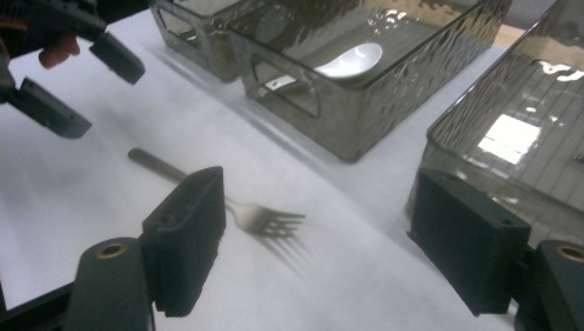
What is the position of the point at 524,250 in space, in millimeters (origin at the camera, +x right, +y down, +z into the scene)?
(53, 19, 68)

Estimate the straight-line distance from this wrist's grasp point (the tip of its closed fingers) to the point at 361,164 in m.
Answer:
0.147

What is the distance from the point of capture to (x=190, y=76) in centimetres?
35.7

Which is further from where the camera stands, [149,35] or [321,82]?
[149,35]

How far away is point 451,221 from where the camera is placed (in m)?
0.082

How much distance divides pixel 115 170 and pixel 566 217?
1.030 ft

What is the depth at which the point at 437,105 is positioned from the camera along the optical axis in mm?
288

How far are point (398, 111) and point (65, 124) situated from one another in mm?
247

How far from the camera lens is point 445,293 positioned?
182 mm

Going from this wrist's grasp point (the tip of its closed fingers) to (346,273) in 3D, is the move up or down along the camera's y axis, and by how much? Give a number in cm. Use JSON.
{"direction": "down", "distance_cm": 6.4}

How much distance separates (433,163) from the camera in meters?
0.166

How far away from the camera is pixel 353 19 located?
1.280 feet

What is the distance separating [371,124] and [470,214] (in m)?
0.163

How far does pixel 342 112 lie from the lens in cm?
21.4

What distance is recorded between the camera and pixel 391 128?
0.267 m

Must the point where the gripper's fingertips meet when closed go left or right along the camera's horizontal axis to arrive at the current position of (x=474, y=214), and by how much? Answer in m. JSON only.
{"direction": "right", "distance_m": 0.036}

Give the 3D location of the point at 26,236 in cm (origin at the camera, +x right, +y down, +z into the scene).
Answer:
(-20.8, 5.6, 23.3)

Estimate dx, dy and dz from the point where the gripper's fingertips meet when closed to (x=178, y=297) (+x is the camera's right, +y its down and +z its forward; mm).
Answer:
(-35, 24, -42)

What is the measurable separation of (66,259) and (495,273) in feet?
0.862

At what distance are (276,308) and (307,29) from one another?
291 millimetres

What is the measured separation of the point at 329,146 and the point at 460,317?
0.487ft

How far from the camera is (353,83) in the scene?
0.318m

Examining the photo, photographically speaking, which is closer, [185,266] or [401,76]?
[185,266]

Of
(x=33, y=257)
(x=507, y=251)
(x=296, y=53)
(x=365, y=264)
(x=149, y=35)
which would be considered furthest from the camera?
(x=149, y=35)

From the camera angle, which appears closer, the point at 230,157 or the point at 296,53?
the point at 230,157

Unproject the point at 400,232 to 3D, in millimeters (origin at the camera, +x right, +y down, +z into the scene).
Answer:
(76, 47, 210)

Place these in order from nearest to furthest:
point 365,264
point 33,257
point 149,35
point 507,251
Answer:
point 507,251, point 365,264, point 33,257, point 149,35
